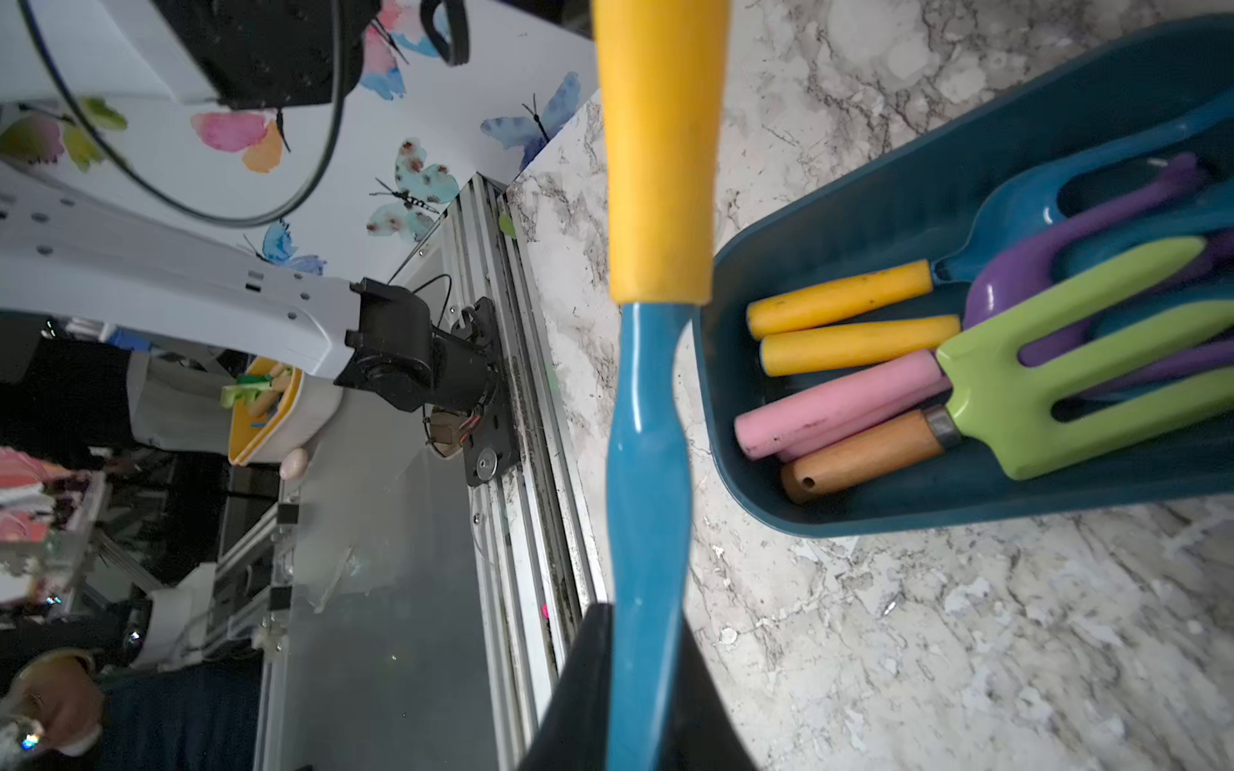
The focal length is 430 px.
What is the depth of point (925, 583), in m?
0.221
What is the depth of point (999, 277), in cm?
19.8
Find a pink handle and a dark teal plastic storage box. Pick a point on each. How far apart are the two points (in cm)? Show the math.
Pink handle: pixel (829, 408), depth ≈ 22.5 cm
Dark teal plastic storage box: pixel (893, 215), depth ≈ 24.6 cm
Gap across the image ≈ 11.2 cm
Depth gap = 24.6 − 22.5 = 2.1 cm
Straight-line distance = √(gap across the image² + depth gap²) = √(11.2² + 2.1²) = 11.4 cm
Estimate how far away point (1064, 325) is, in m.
0.184
